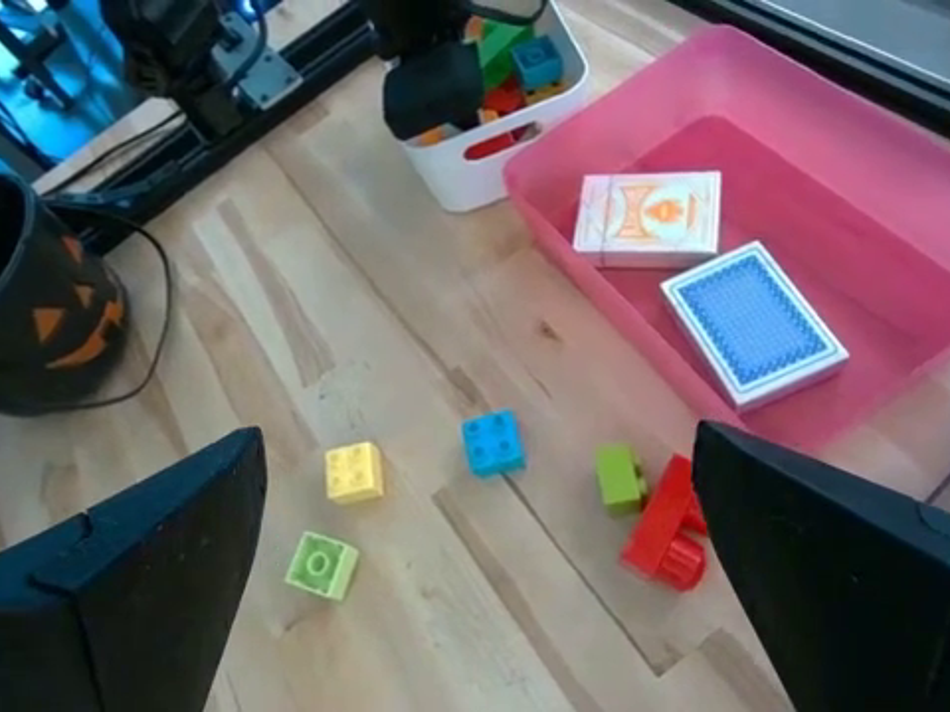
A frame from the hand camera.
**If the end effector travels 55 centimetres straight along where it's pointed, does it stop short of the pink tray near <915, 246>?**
No.

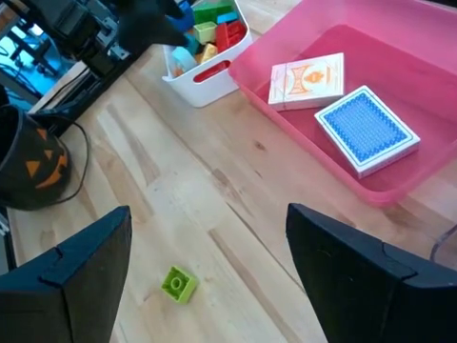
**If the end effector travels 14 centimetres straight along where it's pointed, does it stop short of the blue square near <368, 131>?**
Yes.

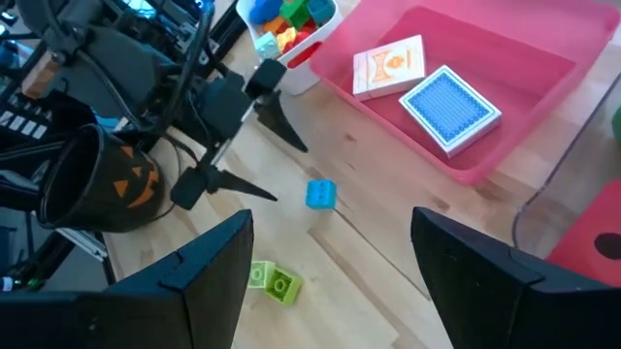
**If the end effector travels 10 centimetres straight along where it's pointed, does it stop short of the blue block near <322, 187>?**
Yes.

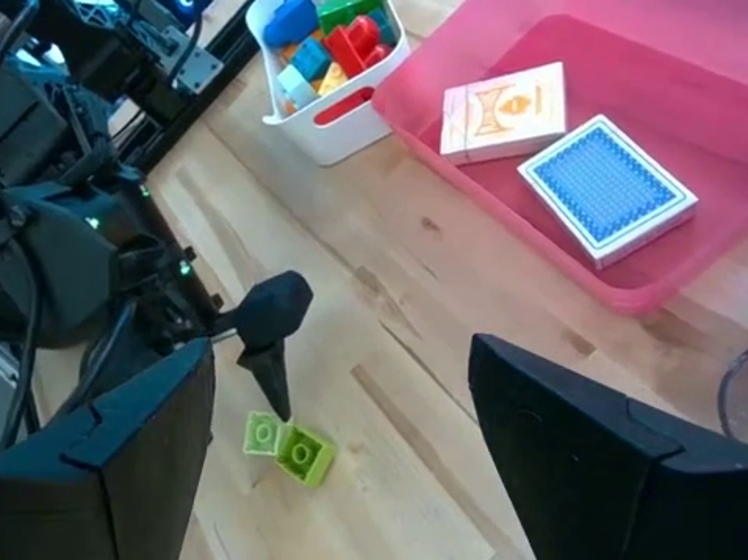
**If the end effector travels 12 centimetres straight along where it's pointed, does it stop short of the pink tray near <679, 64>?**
Yes.

